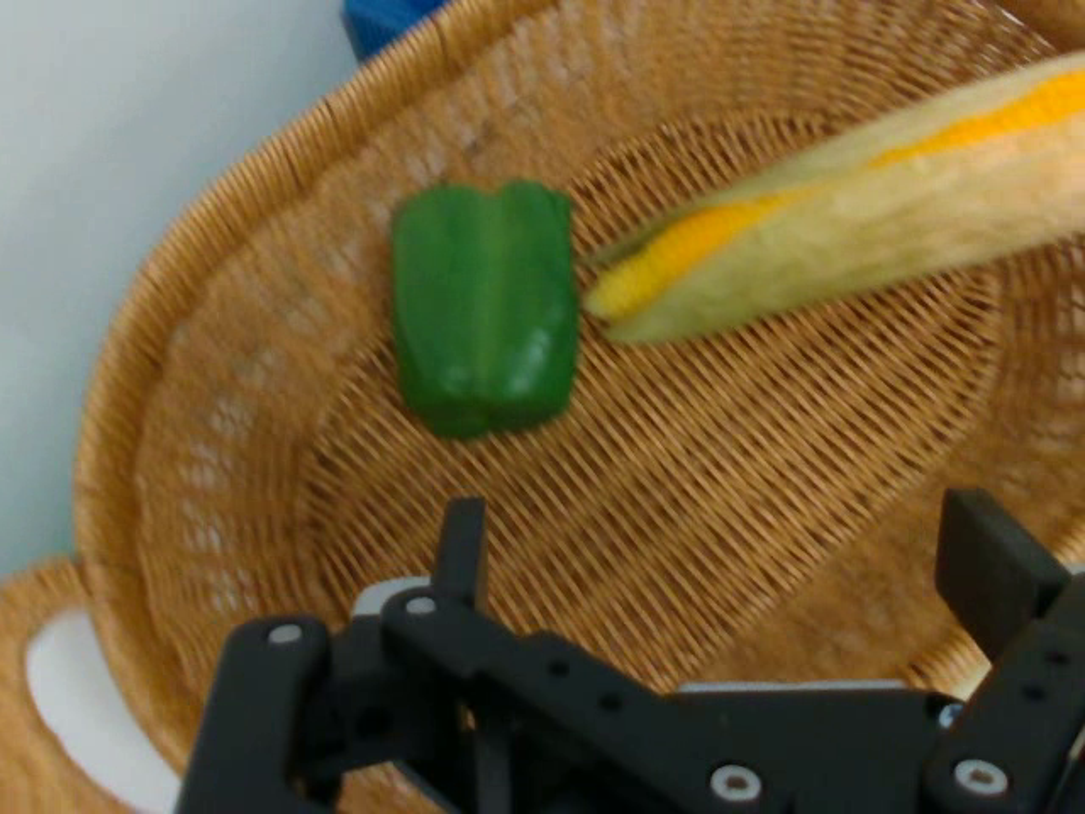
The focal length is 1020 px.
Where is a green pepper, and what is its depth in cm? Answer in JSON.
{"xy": [484, 309], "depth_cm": 31.4}
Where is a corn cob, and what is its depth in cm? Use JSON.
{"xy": [848, 223], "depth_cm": 31.4}
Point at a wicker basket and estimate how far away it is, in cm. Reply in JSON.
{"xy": [205, 409], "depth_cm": 34.5}
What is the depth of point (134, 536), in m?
0.32
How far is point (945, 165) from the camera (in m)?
0.30
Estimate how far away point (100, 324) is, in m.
0.57
